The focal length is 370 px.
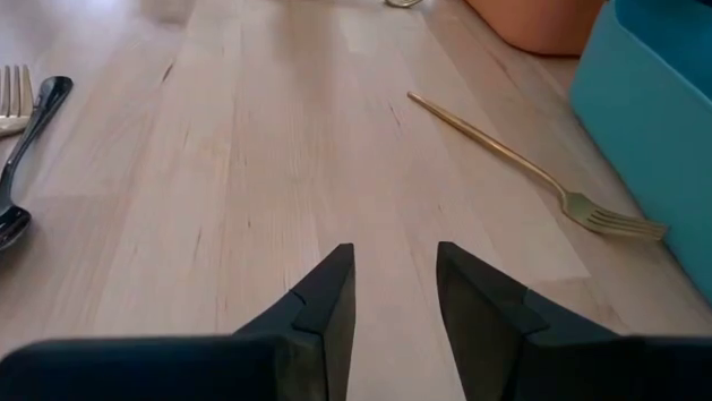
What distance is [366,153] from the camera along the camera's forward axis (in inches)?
9.45

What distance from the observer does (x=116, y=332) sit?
14.8 cm

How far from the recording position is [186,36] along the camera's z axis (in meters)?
0.322

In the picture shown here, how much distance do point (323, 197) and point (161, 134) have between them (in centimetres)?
11.3

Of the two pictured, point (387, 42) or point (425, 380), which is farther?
point (387, 42)

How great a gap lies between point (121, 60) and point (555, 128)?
1.106 feet

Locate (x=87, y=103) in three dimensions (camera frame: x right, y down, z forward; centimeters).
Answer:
(-17.8, -6.4, 24.6)

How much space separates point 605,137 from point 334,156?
7.46 inches

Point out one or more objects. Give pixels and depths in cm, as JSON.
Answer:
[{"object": "bare table", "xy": [394, 292], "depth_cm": 17.4}, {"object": "gold fork", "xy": [528, 167], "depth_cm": 23.9}, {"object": "dark spoon", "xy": [15, 158], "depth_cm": 20.3}, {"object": "teal bin wall", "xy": [663, 121], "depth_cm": 20.4}]

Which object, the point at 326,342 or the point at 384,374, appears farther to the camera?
the point at 384,374

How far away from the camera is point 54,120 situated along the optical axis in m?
0.231

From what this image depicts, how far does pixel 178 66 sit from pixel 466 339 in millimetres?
296

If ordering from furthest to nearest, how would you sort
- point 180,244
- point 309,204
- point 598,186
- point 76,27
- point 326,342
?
point 76,27
point 598,186
point 309,204
point 180,244
point 326,342

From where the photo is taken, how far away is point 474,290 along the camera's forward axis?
77mm

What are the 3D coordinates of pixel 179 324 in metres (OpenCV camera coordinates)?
(-0.073, 0.051, 0.153)

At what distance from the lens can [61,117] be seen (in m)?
0.234

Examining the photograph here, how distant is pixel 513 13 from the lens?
349 millimetres

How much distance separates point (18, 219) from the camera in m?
0.169
